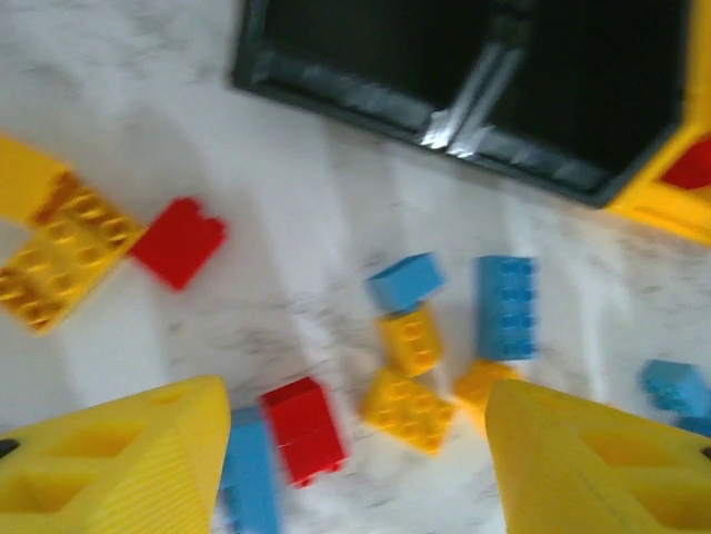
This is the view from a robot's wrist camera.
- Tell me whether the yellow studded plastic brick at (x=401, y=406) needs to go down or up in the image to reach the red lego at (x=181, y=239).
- Up
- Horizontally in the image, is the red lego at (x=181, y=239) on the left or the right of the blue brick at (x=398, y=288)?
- Left
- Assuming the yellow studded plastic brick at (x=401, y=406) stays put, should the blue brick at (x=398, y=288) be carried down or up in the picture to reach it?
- Down
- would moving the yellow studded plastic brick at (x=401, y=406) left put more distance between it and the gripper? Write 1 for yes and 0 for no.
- 0
